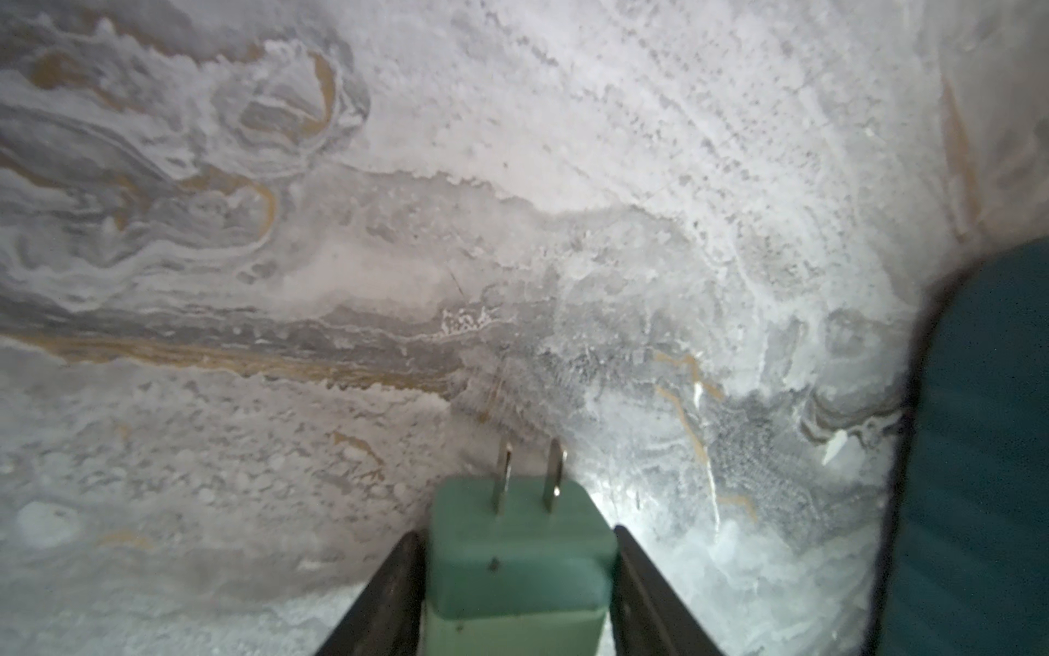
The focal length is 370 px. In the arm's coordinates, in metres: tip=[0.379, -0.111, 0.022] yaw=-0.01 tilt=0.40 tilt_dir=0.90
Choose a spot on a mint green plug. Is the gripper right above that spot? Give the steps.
Mint green plug: at (513, 567)
Spot straight below the gripper: (516, 541)
Gap right in the image ≈ -0.005 m
Gap up in the image ≈ 0.010 m (measured in the arm's xy plane; from this camera angle, the point appears below the landing spot)
Image right, in the arm's axes = (cos(yaw), sin(yaw)) = (cos(-0.01), sin(-0.01)) = (1.000, -0.010)
Image up, in the arm's axes = (-sin(yaw), cos(yaw)) = (0.010, 1.000)
Move = gap right × image right + gap up × image up = -0.005 × (1.000, -0.010) + 0.010 × (0.010, 1.000) = (-0.005, 0.010) m
Target = tip + move = (0.379, -0.111) + (-0.005, 0.010) = (0.374, -0.101) m
Length of the move = √((-0.005)² + 0.010²) = 0.011 m
Lined up (within 0.02 m)? 0.011 < 0.02, so yes
